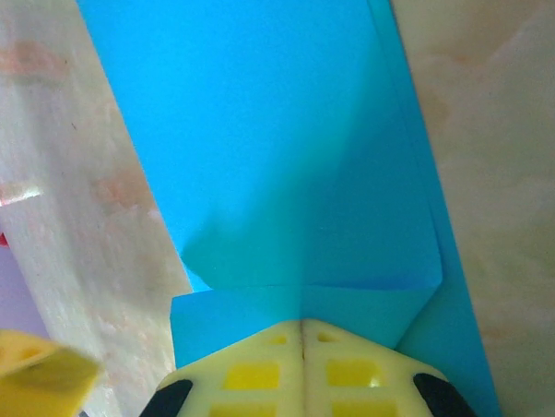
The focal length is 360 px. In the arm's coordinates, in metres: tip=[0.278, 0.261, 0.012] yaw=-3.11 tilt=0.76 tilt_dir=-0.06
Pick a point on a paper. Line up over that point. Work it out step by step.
Paper: at (266, 130)
Spot straight below the gripper: (308, 331)
Error right in the image ≈ -0.010 m
Error up in the image ≈ 0.052 m
Image right, in the arm's axes = (cos(yaw), sin(yaw)) = (cos(-3.11), sin(-3.11)) = (-1.000, -0.032)
Image up, in the arm's axes = (-sin(yaw), cos(yaw)) = (0.032, -1.000)
Move = error right × image right + error up × image up = -0.010 × (-1.000, -0.032) + 0.052 × (0.032, -1.000) = (0.012, -0.052) m
Goal = tip + move = (0.278, 0.261) + (0.012, -0.052) = (0.290, 0.209) m
Distance to move = √(0.012² + (-0.052)²) = 0.053 m
Already lined up (within 0.02 m)? 0.053 ≥ 0.02, so no
